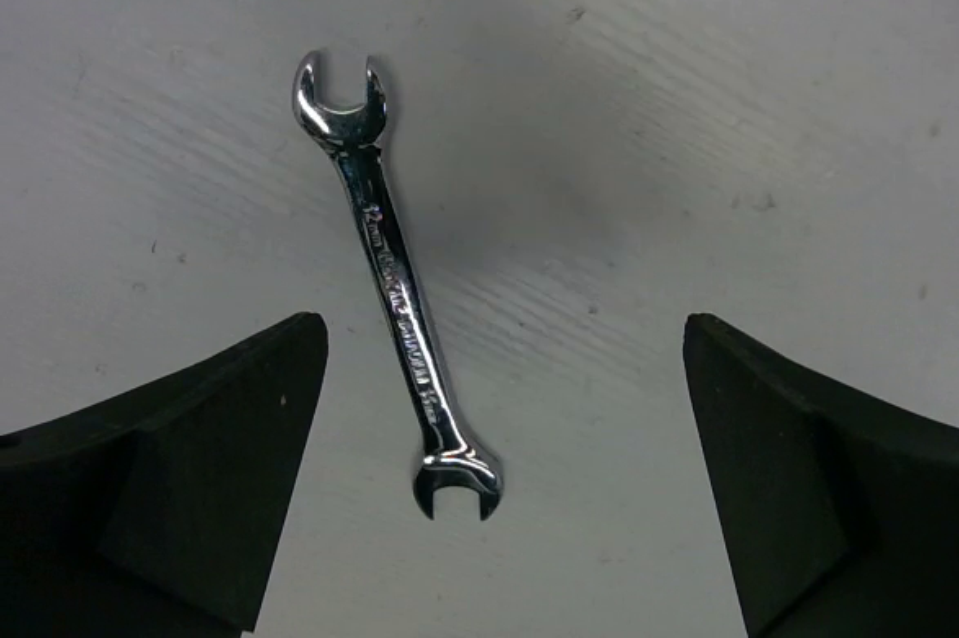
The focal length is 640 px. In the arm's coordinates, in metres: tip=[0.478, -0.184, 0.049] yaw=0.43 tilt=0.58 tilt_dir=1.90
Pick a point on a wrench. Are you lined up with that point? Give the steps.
Wrench: pixel (454, 459)
Spot straight below the gripper: (498, 276)
Gap right in the picture ~ -0.015 m
Gap up in the picture ~ -0.060 m
Picture right, in the arm's axes = (cos(yaw), sin(yaw)) = (cos(0.43), sin(0.43)) = (0.909, 0.417)
Picture up, in the arm's axes = (-sin(yaw), cos(yaw)) = (-0.417, 0.909)
Move = gap right * picture right + gap up * picture up = -0.015 * (0.909, 0.417) + (-0.060) * (-0.417, 0.909) = (0.011, -0.061) m
Goal = tip + move = (0.478, -0.184) + (0.011, -0.061) = (0.489, -0.245) m
Distance to move = sqrt(0.011**2 + (-0.061)**2) = 0.062 m
Lined up (within 0.02 m)? 0.062 >= 0.02, so no
